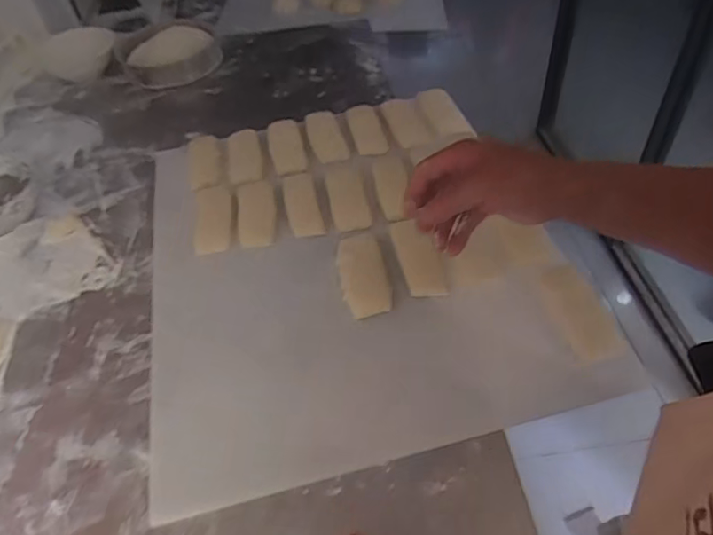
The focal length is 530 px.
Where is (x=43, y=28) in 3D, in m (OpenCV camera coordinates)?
(-0.621, -0.473, 1.073)

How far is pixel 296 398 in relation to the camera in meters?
0.552

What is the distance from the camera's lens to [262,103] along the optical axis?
983 mm

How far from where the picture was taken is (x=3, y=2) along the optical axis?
103.8 cm

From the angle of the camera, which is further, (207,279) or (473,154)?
(207,279)

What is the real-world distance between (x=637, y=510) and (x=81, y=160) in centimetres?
89.4

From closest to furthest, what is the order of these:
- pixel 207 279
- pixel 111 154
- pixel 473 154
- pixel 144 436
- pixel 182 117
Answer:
pixel 473 154
pixel 144 436
pixel 207 279
pixel 111 154
pixel 182 117

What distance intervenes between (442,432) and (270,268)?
29.6cm

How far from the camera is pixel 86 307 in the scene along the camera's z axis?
66.3cm

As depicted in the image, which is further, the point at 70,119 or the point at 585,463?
the point at 70,119

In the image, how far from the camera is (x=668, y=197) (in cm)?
42.2

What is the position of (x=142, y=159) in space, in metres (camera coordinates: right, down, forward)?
(-0.347, -0.175, 0.871)

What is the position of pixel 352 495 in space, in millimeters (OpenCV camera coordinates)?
(-4, 208, 481)

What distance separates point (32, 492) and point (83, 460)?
0.167ft

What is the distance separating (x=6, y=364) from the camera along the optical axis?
616mm

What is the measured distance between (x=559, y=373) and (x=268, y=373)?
12.10 inches

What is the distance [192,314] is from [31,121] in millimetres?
592

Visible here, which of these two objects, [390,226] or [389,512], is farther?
[390,226]

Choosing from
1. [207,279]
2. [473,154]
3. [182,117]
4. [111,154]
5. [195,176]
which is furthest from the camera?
[182,117]

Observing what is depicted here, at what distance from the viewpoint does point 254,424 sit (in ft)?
1.735

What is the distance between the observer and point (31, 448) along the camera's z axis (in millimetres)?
541

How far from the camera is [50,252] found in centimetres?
73.3

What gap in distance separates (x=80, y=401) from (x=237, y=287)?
0.209 meters
